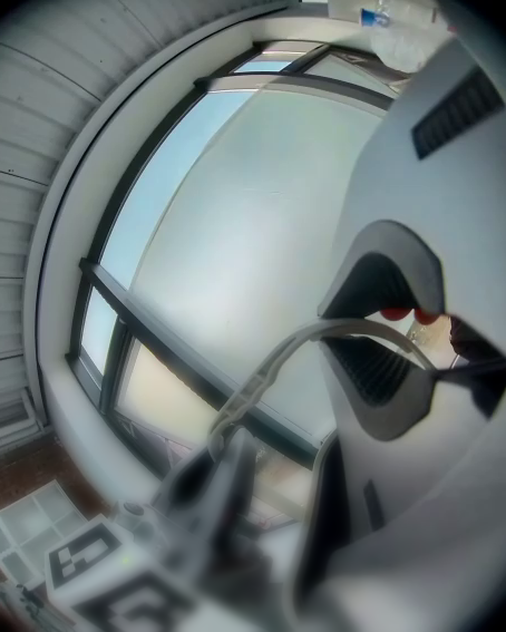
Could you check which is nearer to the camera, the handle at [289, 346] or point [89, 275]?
handle at [289, 346]
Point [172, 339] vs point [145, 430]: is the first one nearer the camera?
Yes
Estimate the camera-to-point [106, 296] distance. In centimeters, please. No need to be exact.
75
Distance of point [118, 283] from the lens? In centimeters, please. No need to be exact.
86
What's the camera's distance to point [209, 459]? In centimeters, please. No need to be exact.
13
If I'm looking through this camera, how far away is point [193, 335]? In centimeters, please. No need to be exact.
74
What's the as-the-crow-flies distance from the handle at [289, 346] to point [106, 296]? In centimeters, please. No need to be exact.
107
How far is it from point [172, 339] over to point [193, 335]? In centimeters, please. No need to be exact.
10
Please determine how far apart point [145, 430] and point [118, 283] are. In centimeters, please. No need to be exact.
109
